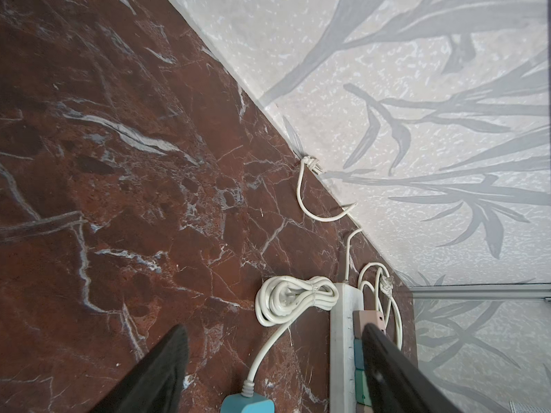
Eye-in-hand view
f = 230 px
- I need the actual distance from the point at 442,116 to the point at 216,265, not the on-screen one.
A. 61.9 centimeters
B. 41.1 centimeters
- B. 41.1 centimeters
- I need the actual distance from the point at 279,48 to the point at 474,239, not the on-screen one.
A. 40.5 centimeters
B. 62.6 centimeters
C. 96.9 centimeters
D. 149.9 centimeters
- B. 62.6 centimeters
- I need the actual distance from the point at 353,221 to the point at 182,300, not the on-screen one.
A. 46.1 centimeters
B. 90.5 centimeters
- A. 46.1 centimeters
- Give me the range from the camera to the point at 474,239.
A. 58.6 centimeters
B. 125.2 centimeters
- A. 58.6 centimeters
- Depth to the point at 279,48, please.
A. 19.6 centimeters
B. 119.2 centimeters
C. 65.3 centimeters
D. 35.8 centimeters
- D. 35.8 centimeters
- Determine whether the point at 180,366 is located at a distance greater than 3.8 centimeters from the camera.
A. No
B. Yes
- B. Yes
